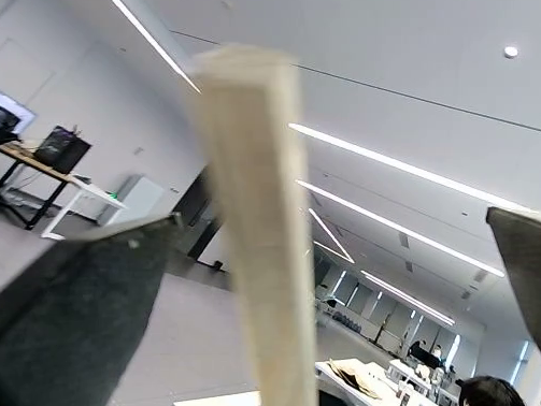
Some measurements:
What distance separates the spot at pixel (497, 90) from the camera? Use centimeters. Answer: Maybe 190 cm.
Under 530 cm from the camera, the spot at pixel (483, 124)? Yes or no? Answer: yes
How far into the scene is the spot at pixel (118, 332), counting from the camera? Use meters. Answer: 0.07 m or so.
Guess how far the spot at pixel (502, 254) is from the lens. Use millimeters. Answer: Its depth is about 80 mm.
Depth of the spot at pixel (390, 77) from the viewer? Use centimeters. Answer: Approximately 231 cm.
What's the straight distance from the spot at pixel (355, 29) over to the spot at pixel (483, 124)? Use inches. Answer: Just about 43 in.
